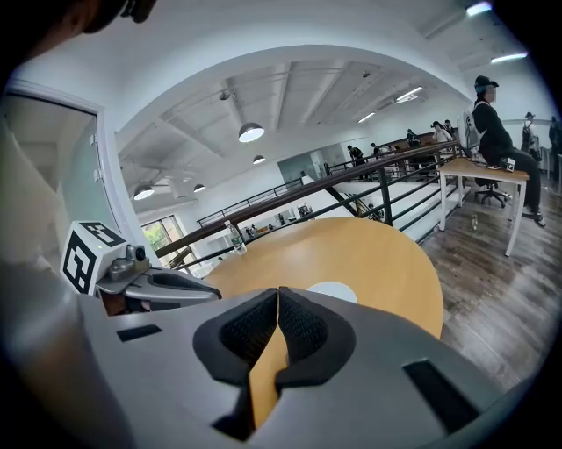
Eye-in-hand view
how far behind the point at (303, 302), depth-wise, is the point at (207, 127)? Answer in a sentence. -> The distance from the camera to the point at (207, 127) exceeds that to the point at (303, 302) by 3284 mm.
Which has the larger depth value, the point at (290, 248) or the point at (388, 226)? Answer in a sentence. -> Checking the point at (290, 248) against the point at (388, 226), the farther from the camera turns out to be the point at (290, 248).
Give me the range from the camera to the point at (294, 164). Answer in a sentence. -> Judging by eye, the point at (294, 164) is 6152 mm from the camera.
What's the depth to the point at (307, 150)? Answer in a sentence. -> From where the picture was taken, the point at (307, 150) is about 5952 mm away.
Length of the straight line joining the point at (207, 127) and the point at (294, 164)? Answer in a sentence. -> The point at (294, 164) lies at a distance from the point at (207, 127) of about 4091 mm.
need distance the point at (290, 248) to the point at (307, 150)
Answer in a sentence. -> The point at (290, 248) and the point at (307, 150) sit about 6531 mm from each other.
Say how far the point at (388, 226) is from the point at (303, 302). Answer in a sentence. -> A string stretched from the point at (388, 226) to the point at (303, 302) would measure 609 mm.
